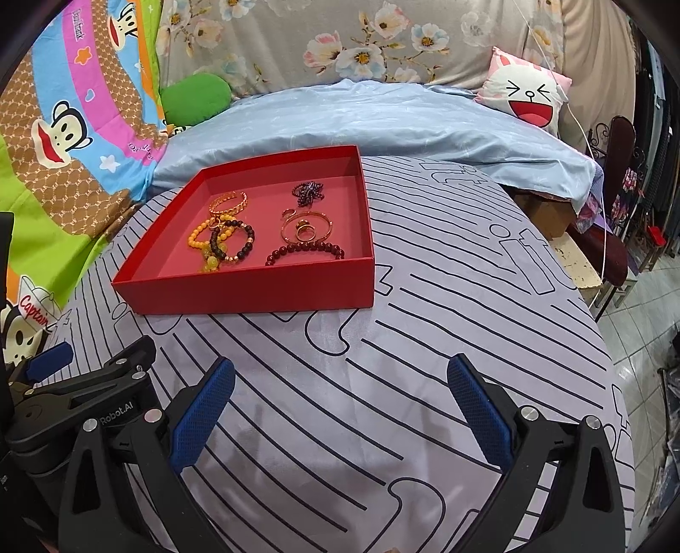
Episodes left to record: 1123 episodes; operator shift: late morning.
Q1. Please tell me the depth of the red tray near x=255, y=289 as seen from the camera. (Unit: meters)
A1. 0.182 metres.

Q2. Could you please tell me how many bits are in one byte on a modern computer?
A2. Eight bits.

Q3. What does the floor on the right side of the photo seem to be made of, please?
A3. Ceramic or stone tiles.

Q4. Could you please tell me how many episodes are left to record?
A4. There are 1123 episodes left to record.

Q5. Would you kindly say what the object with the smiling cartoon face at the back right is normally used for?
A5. It is a cushion, normally used for resting against or for decoration.

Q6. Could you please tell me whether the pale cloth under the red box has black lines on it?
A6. Yes, it does.

